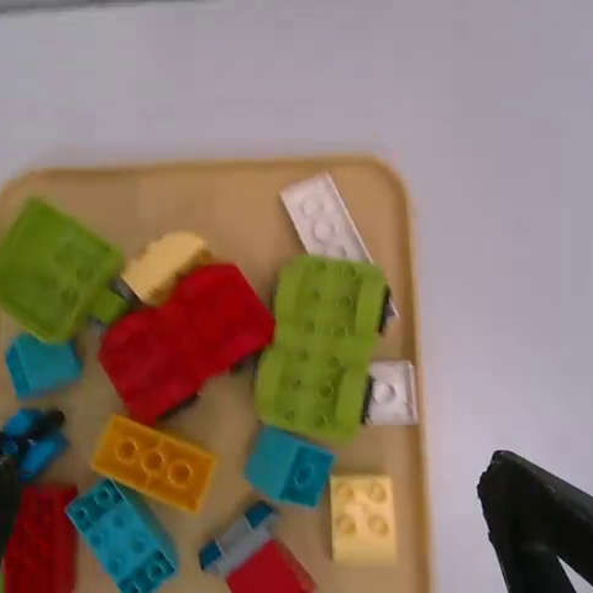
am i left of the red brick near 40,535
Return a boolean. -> False
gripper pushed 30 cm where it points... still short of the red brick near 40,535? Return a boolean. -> False
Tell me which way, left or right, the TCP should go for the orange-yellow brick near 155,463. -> Left
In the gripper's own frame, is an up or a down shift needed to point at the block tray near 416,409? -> Down
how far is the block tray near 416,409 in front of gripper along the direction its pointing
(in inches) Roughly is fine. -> Approximately 6 in
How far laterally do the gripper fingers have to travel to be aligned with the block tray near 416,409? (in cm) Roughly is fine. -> 9 cm right
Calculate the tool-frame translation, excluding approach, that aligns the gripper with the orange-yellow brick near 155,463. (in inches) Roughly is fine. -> 2 in left, 5 in down
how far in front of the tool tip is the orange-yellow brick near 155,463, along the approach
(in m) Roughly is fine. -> Approximately 0.13 m
